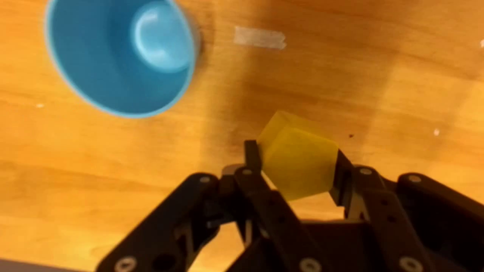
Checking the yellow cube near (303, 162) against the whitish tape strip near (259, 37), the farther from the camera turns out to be the whitish tape strip.
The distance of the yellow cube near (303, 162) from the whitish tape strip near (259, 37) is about 13 cm.
